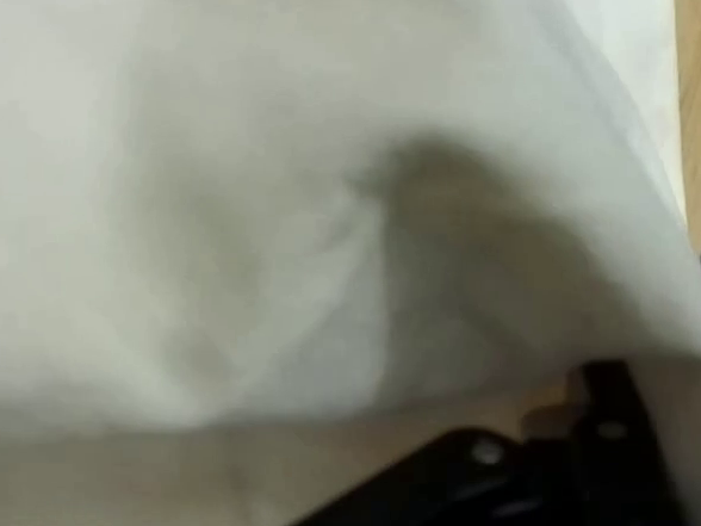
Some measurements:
1. From this vantage point, how far off is pixel [680, 471]? A rough figure will do. Write numbers in words.
one hundred twenty-three millimetres
2. From this vantage point, how far off is pixel [527, 509]? A rough figure will do. Write numbers in words.
one hundred sixteen millimetres
3. From this vantage point, how far off is pixel [347, 509]? A rough figure will do. Write numbers in words.
one hundred five millimetres
4. From this vantage point, how far off is pixel [651, 433]? A rough figure will do. Write numbers in words.
one hundred twenty-three millimetres
5. From this vantage point, how far off is pixel [337, 512]? A rough figure will do. Write numbers in words.
one hundred five millimetres
6. From this vantage point, how far off is pixel [578, 313]? A rough figure will do. Write numbers in words.
one hundred thirty-six millimetres
7. Compute the norm of the vector from pixel [651, 433] to pixel [680, 471]. A rough figure will do. Write numbers in words.
eight millimetres
8. Taking depth into account, what's the distance between pixel [527, 509] and pixel [578, 313]? A rough figure will do. Write numbers in words.
thirty-five millimetres
